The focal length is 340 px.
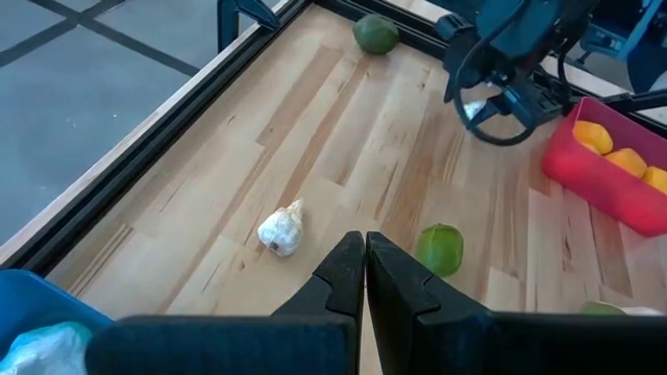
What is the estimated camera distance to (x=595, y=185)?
43.8cm

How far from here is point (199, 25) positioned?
1.835 metres

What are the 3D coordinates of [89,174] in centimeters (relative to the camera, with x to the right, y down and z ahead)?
(-22.4, -1.4, 30.4)

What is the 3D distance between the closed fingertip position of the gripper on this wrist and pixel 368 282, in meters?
0.019

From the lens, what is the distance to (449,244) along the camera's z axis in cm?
32.0

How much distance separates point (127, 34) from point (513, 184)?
1.928 m

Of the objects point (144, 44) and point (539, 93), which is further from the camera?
point (144, 44)

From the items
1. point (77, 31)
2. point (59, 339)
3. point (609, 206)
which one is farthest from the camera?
point (77, 31)

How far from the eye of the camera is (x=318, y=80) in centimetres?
46.5

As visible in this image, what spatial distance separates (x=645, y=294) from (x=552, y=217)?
0.129 meters

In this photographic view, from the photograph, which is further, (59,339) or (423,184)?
(423,184)

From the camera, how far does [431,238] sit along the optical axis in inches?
12.74

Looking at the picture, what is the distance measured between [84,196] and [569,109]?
0.673 m

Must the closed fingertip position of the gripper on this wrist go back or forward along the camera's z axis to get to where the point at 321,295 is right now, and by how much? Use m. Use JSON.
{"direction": "back", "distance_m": 0.045}

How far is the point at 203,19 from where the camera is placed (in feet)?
6.148

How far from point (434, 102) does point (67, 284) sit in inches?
18.69

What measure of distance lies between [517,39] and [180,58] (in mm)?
1724

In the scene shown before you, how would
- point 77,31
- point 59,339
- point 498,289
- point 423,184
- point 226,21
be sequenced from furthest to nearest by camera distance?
point 77,31 → point 226,21 → point 423,184 → point 498,289 → point 59,339

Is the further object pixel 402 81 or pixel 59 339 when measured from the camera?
pixel 402 81

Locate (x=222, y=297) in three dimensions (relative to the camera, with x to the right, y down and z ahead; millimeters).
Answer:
(-96, 90, 284)

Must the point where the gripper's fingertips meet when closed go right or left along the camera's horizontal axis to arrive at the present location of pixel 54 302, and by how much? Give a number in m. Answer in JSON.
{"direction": "left", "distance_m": 0.190}

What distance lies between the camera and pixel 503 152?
0.475m

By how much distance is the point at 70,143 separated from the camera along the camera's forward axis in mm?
1272

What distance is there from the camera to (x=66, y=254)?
0.273 metres

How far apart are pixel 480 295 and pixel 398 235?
0.333ft

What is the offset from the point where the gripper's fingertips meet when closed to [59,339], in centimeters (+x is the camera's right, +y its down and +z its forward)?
(-18.2, 7.4, 9.9)

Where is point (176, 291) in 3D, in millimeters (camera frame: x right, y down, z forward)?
(-132, 84, 278)
